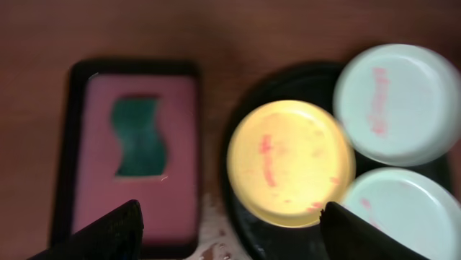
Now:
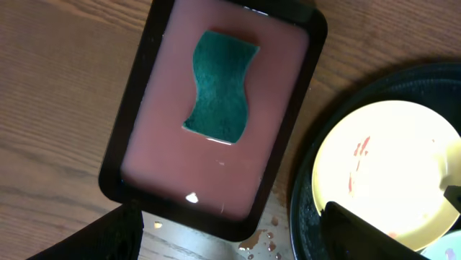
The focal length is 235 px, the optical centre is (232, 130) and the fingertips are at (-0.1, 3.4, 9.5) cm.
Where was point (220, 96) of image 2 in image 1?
[138, 144]
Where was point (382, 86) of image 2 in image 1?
[258, 96]
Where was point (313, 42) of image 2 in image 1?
[198, 83]
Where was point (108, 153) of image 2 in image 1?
[55, 221]
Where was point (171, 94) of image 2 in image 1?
[102, 155]
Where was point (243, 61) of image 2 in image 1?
[149, 113]
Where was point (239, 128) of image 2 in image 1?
[160, 162]
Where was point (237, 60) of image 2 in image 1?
[144, 113]
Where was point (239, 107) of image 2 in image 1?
[156, 146]
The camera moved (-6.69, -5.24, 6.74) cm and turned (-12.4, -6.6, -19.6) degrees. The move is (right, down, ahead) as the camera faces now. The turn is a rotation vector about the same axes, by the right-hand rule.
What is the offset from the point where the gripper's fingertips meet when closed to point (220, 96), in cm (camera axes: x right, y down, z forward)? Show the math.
Same point in image 1: (138, 144)
Lens distortion: small
With the camera's turn undone = (138, 144) rotated by (12.4, 6.6, 19.6) degrees = (175, 67)
Disparity in x = 175 - 220 = -45 px
Pixels from centre = 175 - 232 = -57 px
Depth = (focal length * move right - pixels from centre * move ahead) / disparity = (235 * (-6.69) - (-57) * 6.74) / (-45) = (-1572.15 - (-384.18)) / (-45) = -1187.97 / (-45) = 26.4 cm
Right of the camera = (x - centre x) * depth / focal length = (220 - 232) * 26.4 / 235 = -1.3 cm
Down from the camera = (y - centre y) * depth / focal length = (96 - 130) * 26.4 / 235 = -3.8 cm
Offset = (right, down, depth) - fingertips = (-1.3, -3.8, 26.4) - (-0.1, 3.4, 9.5) = (-1.2, -7.2, 16.9) cm
If I closed now, would that point be between the fingertips? no
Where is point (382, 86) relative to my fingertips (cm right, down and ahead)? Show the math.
Same point in image 1: (258, 96)
Lens distortion: small
With the camera's turn undone = (258, 96) rotated by (12.4, 6.6, 19.6) degrees = (307, 58)
Disparity in x = 307 - 382 = -75 px
Pixels from centre = 307 - 232 = 75 px
Depth = (focal length * move right - pixels from centre * move ahead) / disparity = (235 * (-6.69) - 75 * 6.74) / (-75) = (-1572.15 - 505.5) / (-75) = -2077.65 / (-75) = 27.7 cm
Right of the camera ~ 17.9 cm
Down from the camera ~ -5.2 cm
Offset = (right, down, depth) - fingertips = (17.9, -5.2, 27.7) - (-0.1, 3.4, 9.5) = (18.0, -8.6, 18.2) cm
If I closed now, would that point be between the fingertips? no
